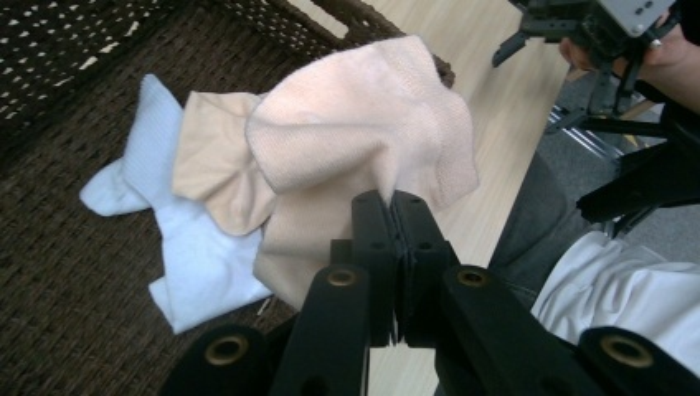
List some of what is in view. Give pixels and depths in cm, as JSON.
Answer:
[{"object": "peach cloth", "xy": [364, 139], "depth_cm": 11.3}, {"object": "pale blue cloth", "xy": [177, 240], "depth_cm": 28.6}]

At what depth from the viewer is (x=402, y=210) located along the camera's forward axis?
0.10 m

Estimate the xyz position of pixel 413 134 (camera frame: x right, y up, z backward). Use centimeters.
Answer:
(2.3, 2.4, -13.3)

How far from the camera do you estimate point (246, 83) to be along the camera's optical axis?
347 mm

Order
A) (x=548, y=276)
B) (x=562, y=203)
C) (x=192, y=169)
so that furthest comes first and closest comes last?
(x=562, y=203), (x=548, y=276), (x=192, y=169)

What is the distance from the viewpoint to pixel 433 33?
43.8 cm

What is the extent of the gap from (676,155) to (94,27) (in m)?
0.67

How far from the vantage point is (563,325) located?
414 mm

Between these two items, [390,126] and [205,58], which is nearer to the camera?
[390,126]

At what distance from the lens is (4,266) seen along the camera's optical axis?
0.26 m

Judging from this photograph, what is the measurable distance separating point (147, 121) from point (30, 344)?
182 mm

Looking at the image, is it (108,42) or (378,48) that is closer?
(378,48)

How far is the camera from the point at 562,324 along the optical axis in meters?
0.42

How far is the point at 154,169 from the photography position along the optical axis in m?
0.28

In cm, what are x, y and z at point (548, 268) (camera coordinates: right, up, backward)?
(26.8, -9.4, -48.0)

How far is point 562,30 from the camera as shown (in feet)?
1.15

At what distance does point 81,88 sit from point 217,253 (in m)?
0.19

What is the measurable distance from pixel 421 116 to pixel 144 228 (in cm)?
25.9
